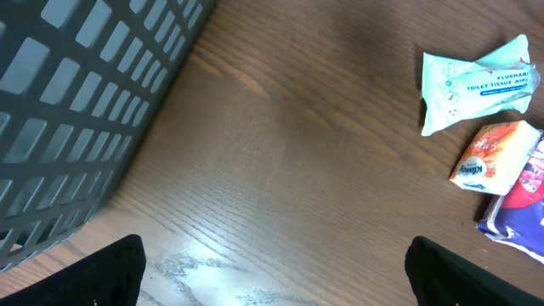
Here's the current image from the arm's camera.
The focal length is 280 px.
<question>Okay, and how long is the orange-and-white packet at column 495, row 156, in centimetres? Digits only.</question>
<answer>8</answer>
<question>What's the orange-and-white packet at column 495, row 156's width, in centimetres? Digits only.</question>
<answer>5</answer>
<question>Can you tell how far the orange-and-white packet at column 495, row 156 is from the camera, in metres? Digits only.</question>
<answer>0.27</answer>
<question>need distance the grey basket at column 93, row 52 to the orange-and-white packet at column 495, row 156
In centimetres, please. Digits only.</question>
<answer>35</answer>
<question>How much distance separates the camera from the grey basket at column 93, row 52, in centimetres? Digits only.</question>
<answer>16</answer>
